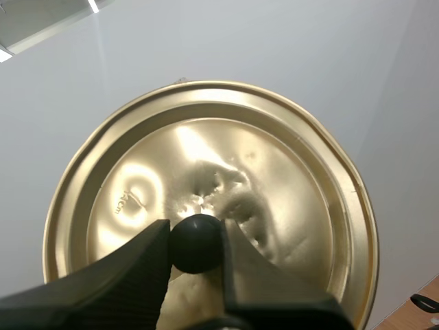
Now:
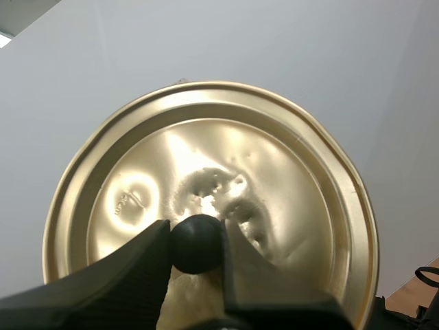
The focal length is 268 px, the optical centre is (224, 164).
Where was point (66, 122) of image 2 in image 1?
[48, 143]
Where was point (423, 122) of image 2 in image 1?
[391, 173]
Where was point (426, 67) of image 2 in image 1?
[394, 124]
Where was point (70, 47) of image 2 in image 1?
[64, 71]
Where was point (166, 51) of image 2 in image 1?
[158, 85]
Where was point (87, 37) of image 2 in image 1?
[82, 64]
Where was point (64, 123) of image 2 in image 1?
[47, 143]
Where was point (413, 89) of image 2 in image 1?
[383, 142]
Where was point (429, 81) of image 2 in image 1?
[396, 136]
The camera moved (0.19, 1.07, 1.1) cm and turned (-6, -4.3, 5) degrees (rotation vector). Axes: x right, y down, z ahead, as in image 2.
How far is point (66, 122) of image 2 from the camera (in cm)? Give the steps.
Same point in image 1: (48, 143)
Lens distortion: small
Without the rotation = (48, 143) rotated by (6, 4.3, -5) degrees = (72, 130)
Disparity in y = 130 - 122 = 8 px, too small to triangulate
Depth by eye ≈ 39.3 cm
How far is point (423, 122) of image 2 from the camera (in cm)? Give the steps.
Same point in image 1: (391, 173)
Lens distortion: small
Without the rotation = (391, 173) rotated by (6, 4.3, -5) degrees = (420, 128)
Disparity in y = 128 - 122 = 6 px, too small to triangulate
Depth by eye ≈ 48.9 cm
